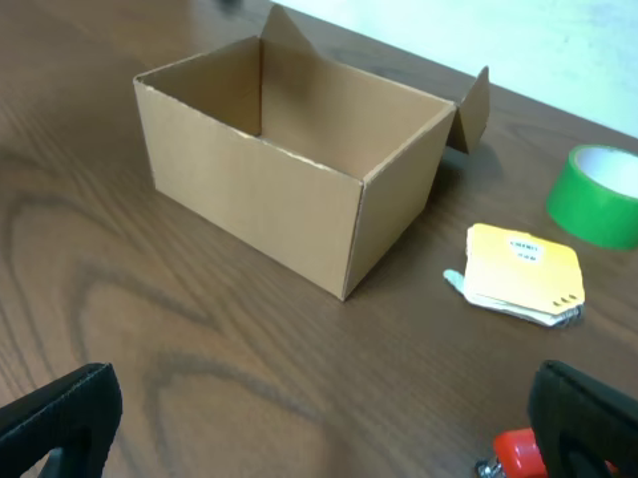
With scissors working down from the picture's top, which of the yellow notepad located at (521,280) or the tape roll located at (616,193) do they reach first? the tape roll
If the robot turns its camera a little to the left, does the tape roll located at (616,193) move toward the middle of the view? no
